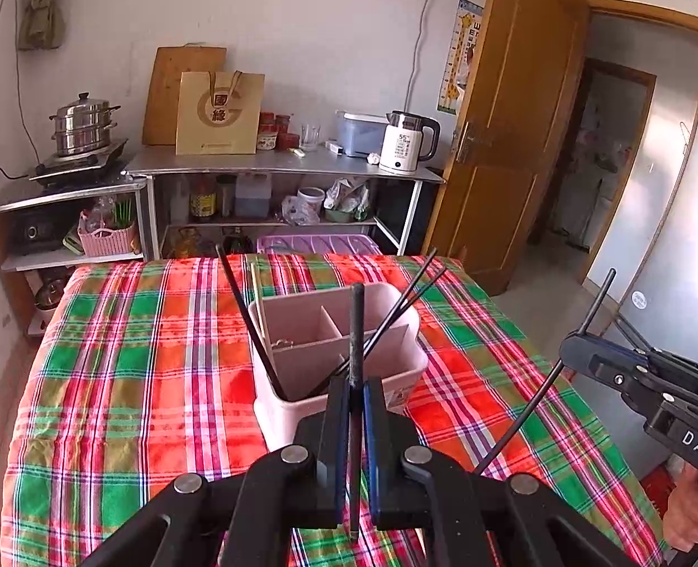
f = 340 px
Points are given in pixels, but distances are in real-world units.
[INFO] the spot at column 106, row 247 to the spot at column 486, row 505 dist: 1.290 metres
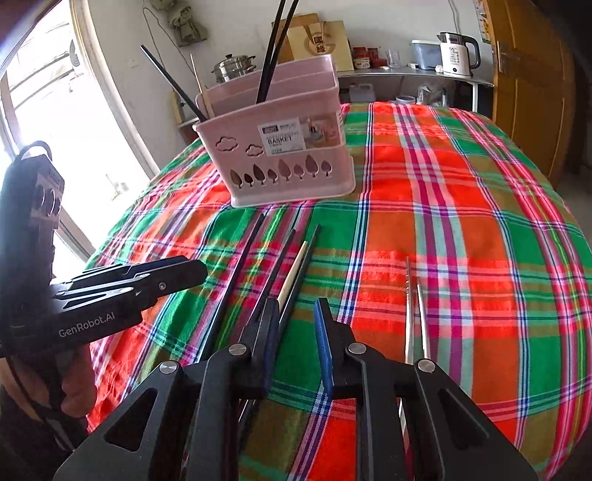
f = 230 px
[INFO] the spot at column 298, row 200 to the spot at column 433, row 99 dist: 1.371 metres
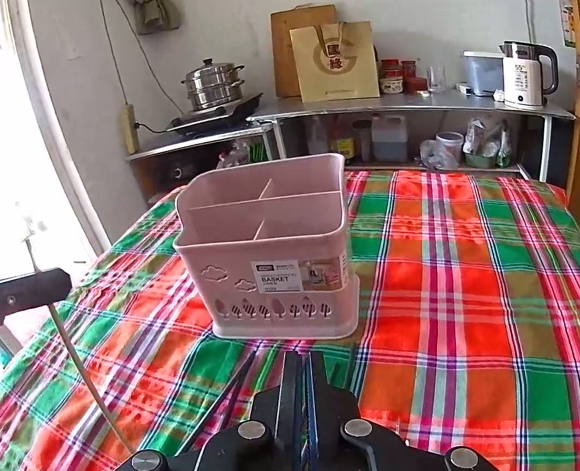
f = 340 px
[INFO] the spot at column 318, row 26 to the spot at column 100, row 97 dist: 0.962 metres
